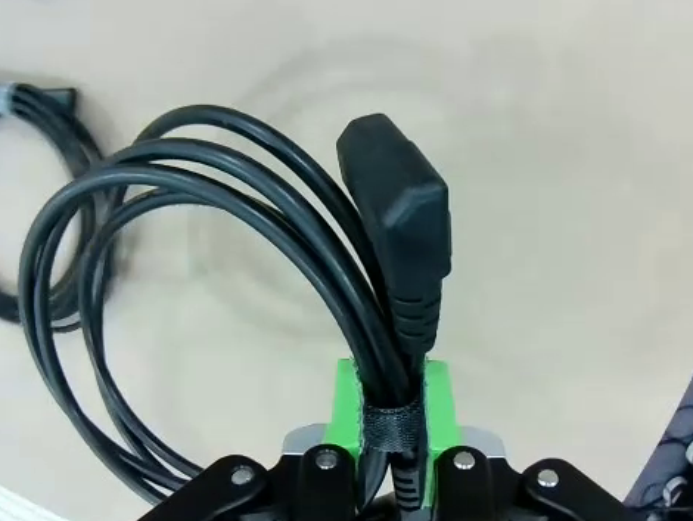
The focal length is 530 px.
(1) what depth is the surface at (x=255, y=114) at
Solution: approximately 26.2 cm
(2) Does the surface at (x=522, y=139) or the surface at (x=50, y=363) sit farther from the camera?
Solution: the surface at (x=522, y=139)
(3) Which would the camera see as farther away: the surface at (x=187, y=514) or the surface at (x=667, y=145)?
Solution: the surface at (x=667, y=145)
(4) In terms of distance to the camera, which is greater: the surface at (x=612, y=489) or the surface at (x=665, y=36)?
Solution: the surface at (x=612, y=489)
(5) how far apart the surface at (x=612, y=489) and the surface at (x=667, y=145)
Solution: approximately 22.9 cm
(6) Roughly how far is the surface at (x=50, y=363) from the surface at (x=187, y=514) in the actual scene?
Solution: approximately 11.5 cm
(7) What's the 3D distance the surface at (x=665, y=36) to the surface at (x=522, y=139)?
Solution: approximately 10.7 cm
